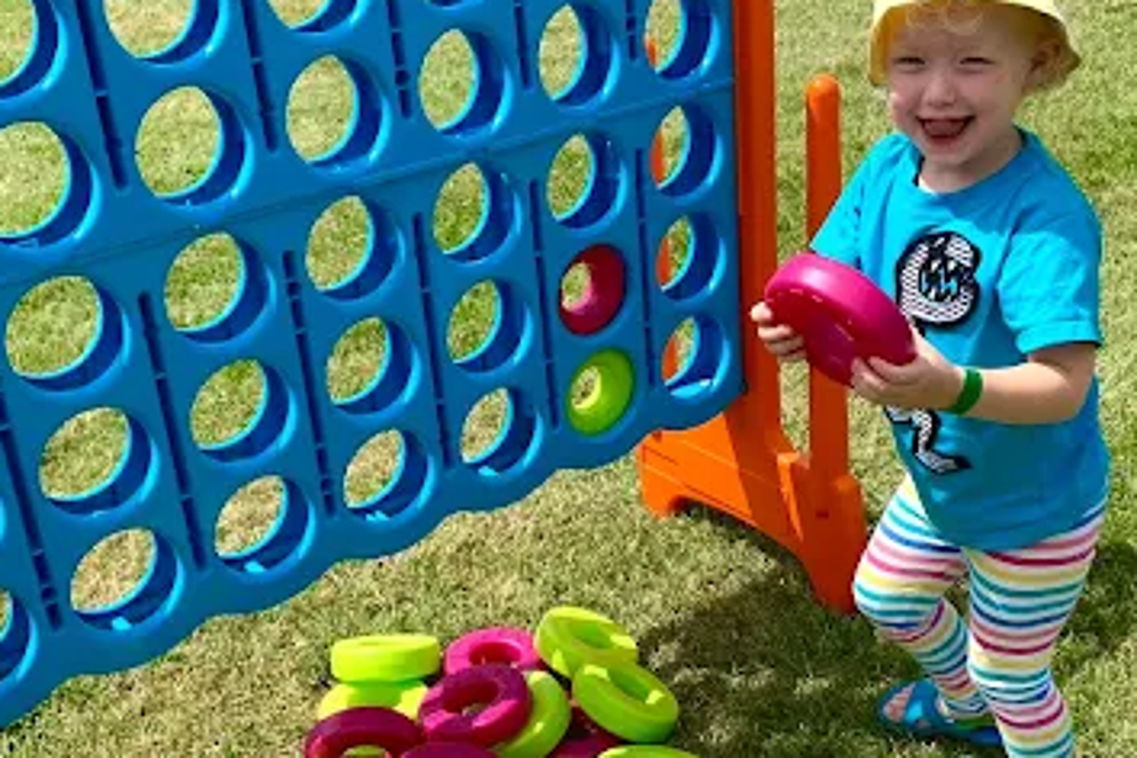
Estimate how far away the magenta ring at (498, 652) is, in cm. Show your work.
Opposite edges: (442, 663), (542, 660)
Actual span ≈ 20.6 cm
Apparent span = √((542 - 442)² + (663 - 660)²) = 100 px
Focal length ≈ 1640 px
Distance from the camera = focal length · actual span / apparent span = 1640 · 20.6 / 100 = 337.8 cm
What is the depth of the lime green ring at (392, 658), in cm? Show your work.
Opposite edges: (328, 659), (441, 656)
Actual span ≈ 22.6 cm
Apparent span = √((441 - 328)² + (659 - 656)²) = 113 px
Distance from the camera = focal length · actual span / apparent span = 1640 · 22.6 / 113 = 328.0 cm
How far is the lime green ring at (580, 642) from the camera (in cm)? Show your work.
Opposite edges: (534, 644), (636, 644)
Actual span ≈ 20.8 cm
Apparent span = 636 - 534 = 102 px
Distance from the camera = focal length · actual span / apparent span = 1640 · 20.8 / 102 = 334.4 cm
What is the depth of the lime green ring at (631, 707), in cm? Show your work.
Opposite edges: (578, 669), (672, 734)
Actual span ≈ 21.9 cm
Apparent span = √((672 - 578)² + (734 - 669)²) = 114 px
Distance from the camera = focal length · actual span / apparent span = 1640 · 21.9 / 114 = 315.1 cm
